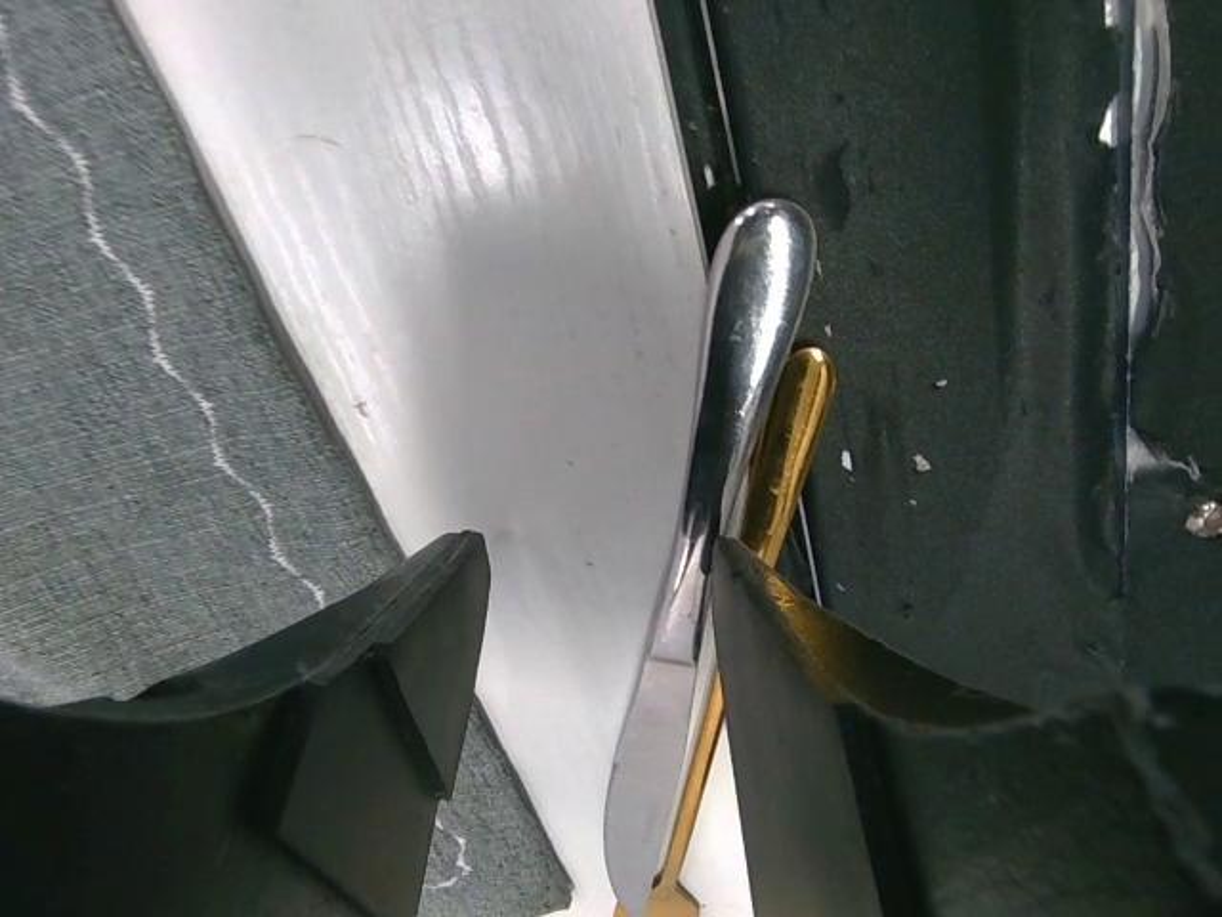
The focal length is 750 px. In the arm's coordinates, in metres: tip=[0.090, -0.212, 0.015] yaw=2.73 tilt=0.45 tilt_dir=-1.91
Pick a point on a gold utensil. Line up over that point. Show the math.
Gold utensil: at (781, 440)
Going straight down, the gripper lands at: (598, 530)
Error right in the image ≈ 0.035 m
Error up in the image ≈ 0.022 m
Image right, in the arm's axes = (cos(yaw), sin(yaw)) = (cos(2.73), sin(2.73)) = (-0.916, 0.400)
Image up, in the arm's axes = (-sin(yaw), cos(yaw)) = (-0.400, -0.916)
Move = error right × image right + error up × image up = 0.035 × (-0.916, 0.400) + 0.022 × (-0.400, -0.916) = (-0.041, -0.006) m
New position = tip + move = (0.090, -0.212) + (-0.041, -0.006) = (0.049, -0.218) m
Distance to move = √((-0.041)² + (-0.006)²) = 0.041 m
Lined up already (within 0.02 m)? 0.041 ≥ 0.02, so no
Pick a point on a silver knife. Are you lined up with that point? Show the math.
Silver knife: at (716, 476)
Going straight down, the gripper lands at: (598, 530)
Error right in the image ≈ 0.023 m
Error up in the image ≈ 0.014 m
Image right, in the arm's axes = (cos(yaw), sin(yaw)) = (cos(2.73), sin(2.73)) = (-0.916, 0.400)
Image up, in the arm's axes = (-sin(yaw), cos(yaw)) = (-0.400, -0.916)
Move = error right × image right + error up × image up = 0.023 × (-0.916, 0.400) + 0.014 × (-0.400, -0.916) = (-0.027, -0.004) m
New position = tip + move = (0.090, -0.212) + (-0.027, -0.004) = (0.063, -0.216) m
Distance to move = √((-0.027)² + (-0.004)²) = 0.027 m
Lined up (within 0.02 m)? 0.027 ≥ 0.02, so no
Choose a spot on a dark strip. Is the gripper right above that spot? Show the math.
Dark strip: at (955, 287)
Going straight down, the gripper lands at: (598, 530)
Error right in the image ≈ 0.064 m
Error up in the image ≈ 0.051 m
Image right, in the arm's axes = (cos(yaw), sin(yaw)) = (cos(2.73), sin(2.73)) = (-0.916, 0.400)
Image up, in the arm's axes = (-sin(yaw), cos(yaw)) = (-0.400, -0.916)
Move = error right × image right + error up × image up = 0.064 × (-0.916, 0.400) + 0.051 × (-0.400, -0.916) = (-0.079, -0.021) m
New position = tip + move = (0.090, -0.212) + (-0.079, -0.021) = (0.011, -0.233) m
Distance to move = √((-0.079)² + (-0.021)²) = 0.082 m
Lined up (within 0.02 m)? 0.082 ≥ 0.02, so no
